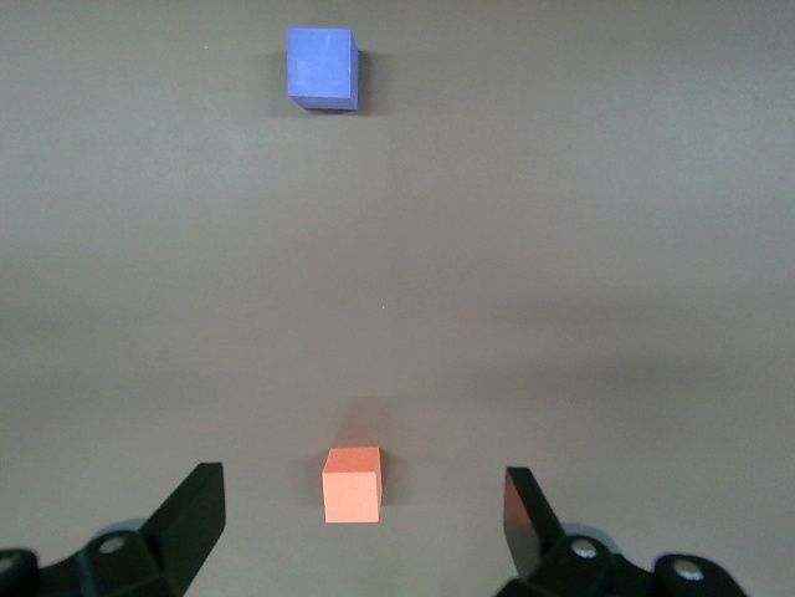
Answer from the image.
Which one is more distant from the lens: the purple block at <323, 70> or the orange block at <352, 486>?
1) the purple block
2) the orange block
2
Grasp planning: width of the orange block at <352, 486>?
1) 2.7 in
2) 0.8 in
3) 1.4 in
1
